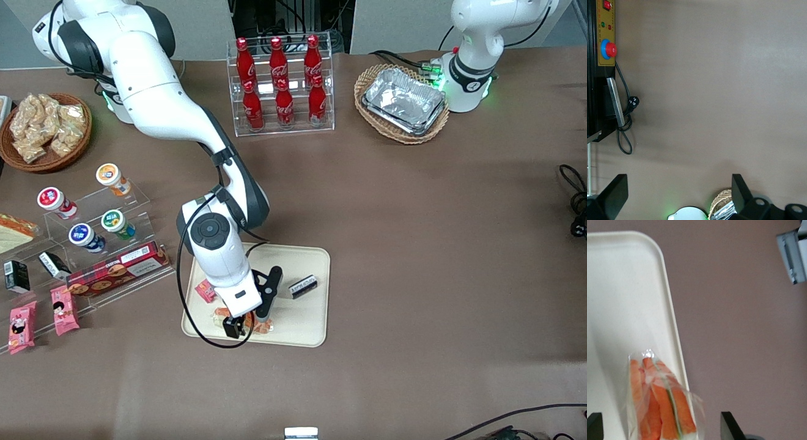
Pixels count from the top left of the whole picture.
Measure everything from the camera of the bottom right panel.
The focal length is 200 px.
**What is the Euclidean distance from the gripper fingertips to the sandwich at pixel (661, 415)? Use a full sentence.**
The Euclidean distance from the gripper fingertips to the sandwich at pixel (661, 415) is 0.7 cm.

